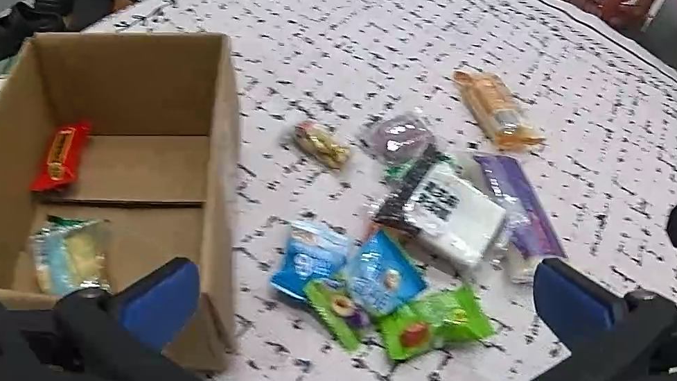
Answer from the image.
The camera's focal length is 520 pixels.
Question: Was the camera aimed too far left to have the pale packet at pixel (70,256) centred?
Answer: No

Question: To nest the orange pack at pixel (498,110) onto the red bar, which horizontal direction must the orange pack at pixel (498,110) move as the camera sees it: right or left?
Answer: Left

Question: If a tracker's offset is estimated x minus true x (rightward positive), and it put the estimate on the red bar when the truth was the orange pack at pixel (498,110), is the offset negative or positive?
Answer: Negative

Question: If a hook dragged the cardboard box at pixel (179,93) horizontally until it reached the nearer side edge of the picture, would it move right or left?
Answer: Left

Question: If the pale packet at pixel (70,256) were spun around to face directly away from the white-and-black pack at pixel (453,207), which side of the picture would it be facing, left or right?
Answer: Left

